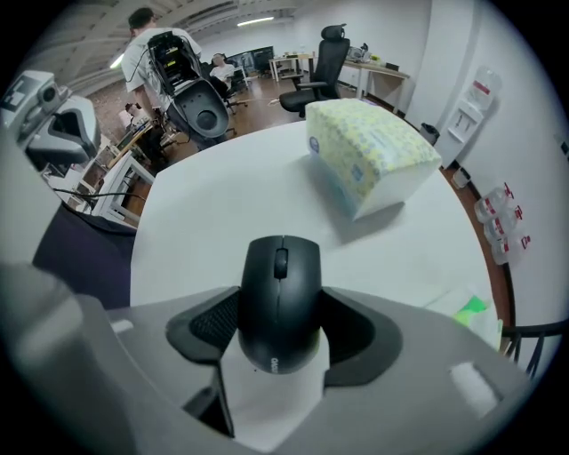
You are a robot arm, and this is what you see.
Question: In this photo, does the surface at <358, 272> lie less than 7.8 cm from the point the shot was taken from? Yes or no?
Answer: No.

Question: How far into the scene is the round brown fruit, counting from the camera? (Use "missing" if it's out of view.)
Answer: missing

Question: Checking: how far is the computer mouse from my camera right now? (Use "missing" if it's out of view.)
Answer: 9.3 cm.

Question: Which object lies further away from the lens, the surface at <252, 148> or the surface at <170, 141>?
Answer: The surface at <170, 141>.

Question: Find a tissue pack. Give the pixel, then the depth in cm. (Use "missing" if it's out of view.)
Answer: <369, 150>, 8.2 cm

